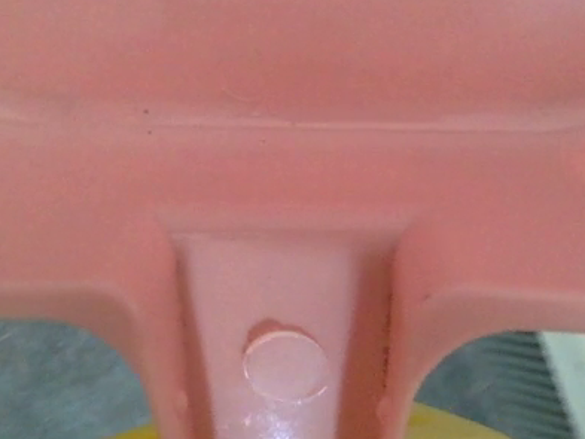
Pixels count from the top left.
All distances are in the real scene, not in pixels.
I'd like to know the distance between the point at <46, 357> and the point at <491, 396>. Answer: 32.1 cm
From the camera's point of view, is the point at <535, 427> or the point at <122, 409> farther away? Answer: the point at <535, 427>
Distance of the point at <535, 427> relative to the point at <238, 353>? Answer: 46.1 cm
